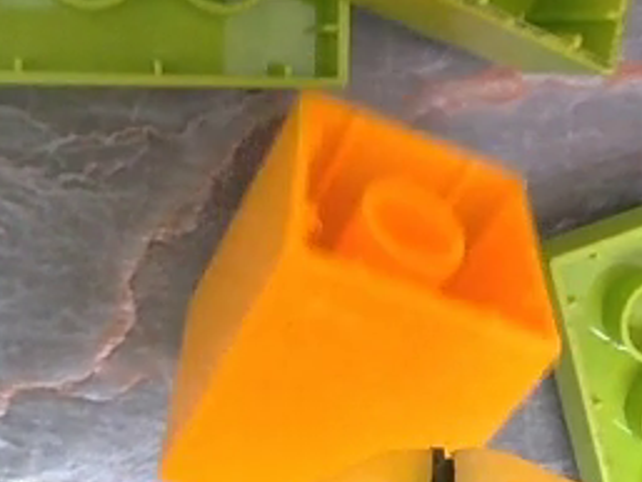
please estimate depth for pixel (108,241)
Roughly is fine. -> 14 centimeters.
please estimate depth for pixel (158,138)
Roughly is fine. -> 14 centimeters.
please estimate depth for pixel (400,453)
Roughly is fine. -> 9 centimeters.
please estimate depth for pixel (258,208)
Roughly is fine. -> 12 centimeters.
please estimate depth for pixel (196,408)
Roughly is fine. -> 11 centimeters.
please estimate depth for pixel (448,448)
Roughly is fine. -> 11 centimeters.
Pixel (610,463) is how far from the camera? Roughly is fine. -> 15 centimeters.
